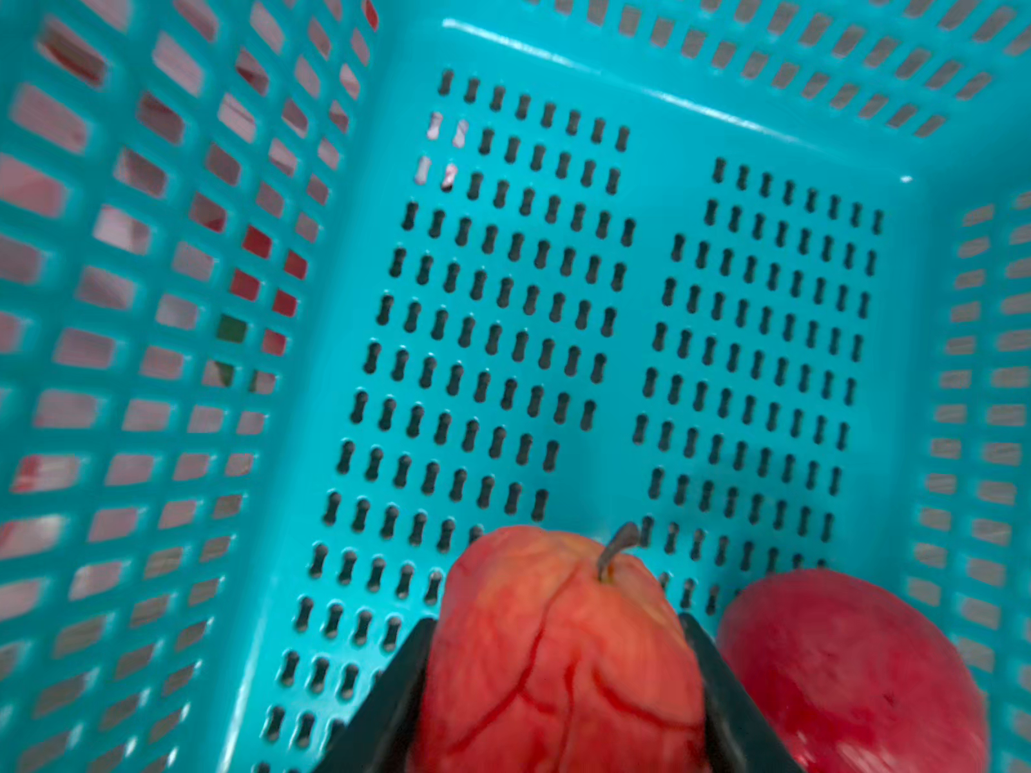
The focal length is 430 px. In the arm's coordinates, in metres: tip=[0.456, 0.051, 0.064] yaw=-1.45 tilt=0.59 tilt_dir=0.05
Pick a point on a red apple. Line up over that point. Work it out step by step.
Red apple: at (564, 683)
Going straight down, the gripper lands at: (567, 635)
Gap right in the picture ≈ -0.002 m
Gap up in the picture ≈ 0.006 m (measured in the arm's xy plane; from this camera angle, the point appears below the landing spot)
Picture right, in the arm's axes = (cos(yaw), sin(yaw)) = (cos(-1.45), sin(-1.45)) = (0.121, -0.993)
Picture up, in the arm's axes = (-sin(yaw), cos(yaw)) = (0.993, 0.121)
Move = gap right × picture right + gap up × picture up = -0.002 × (0.121, -0.993) + 0.006 × (0.993, 0.121) = (0.006, 0.003) m
Goal = tip + move = (0.456, 0.051) + (0.006, 0.003) = (0.462, 0.054) m
Length of the move = √(0.006² + 0.003²) = 0.007 m
Already lined up (within 0.02 m)? 0.007 < 0.02, so yes
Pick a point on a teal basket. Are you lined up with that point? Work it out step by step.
Teal basket: at (754, 277)
Going straight down, the gripper lands at: (567, 635)
Gap right in the picture ≈ 0.069 m
Gap up in the picture ≈ 0.095 m
Picture right, in the arm's axes = (cos(yaw), sin(yaw)) = (cos(-1.45), sin(-1.45)) = (0.121, -0.993)
Picture up, in the arm's axes = (-sin(yaw), cos(yaw)) = (0.993, 0.121)
Move = gap right × picture right + gap up × picture up = 0.069 × (0.121, -0.993) + 0.095 × (0.993, 0.121) = (0.103, -0.057) m
Goal = tip + move = (0.456, 0.051) + (0.103, -0.057) = (0.559, -0.006) m
Length of the move = √(0.103² + (-0.057)²) = 0.118 m
Lined up (within 0.02 m)? 0.118 ≥ 0.02, so no
